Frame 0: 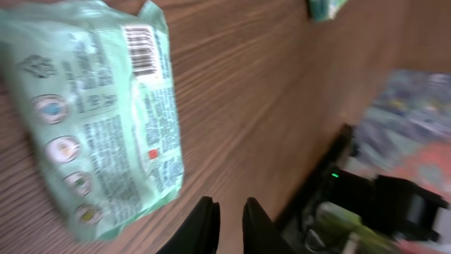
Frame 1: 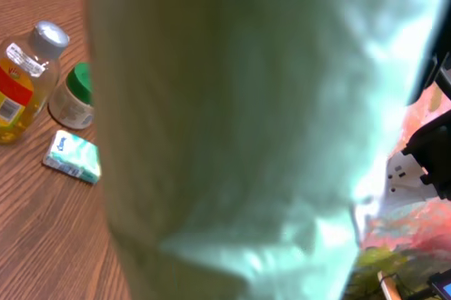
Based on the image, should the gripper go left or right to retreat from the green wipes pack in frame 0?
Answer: right
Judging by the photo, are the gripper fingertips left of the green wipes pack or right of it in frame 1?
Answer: right
